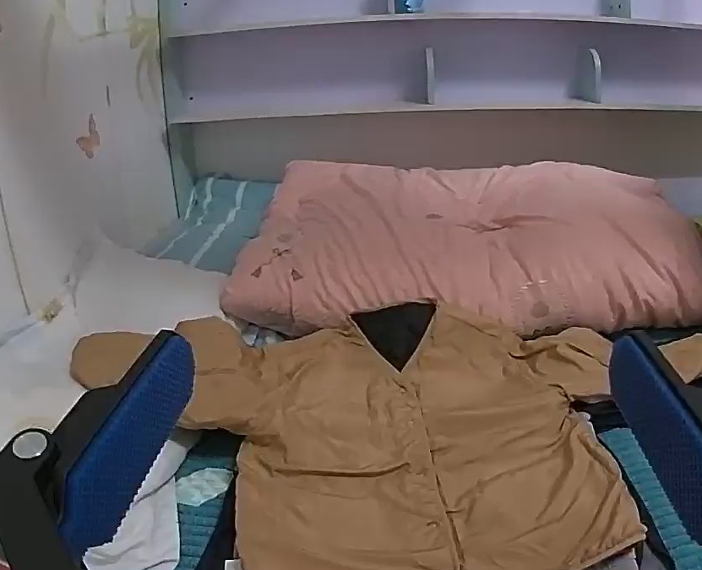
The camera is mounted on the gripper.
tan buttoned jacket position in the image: column 404, row 457
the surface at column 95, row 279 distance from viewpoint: 952mm.
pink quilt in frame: True.
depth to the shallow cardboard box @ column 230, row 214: No shallow cardboard box in view.
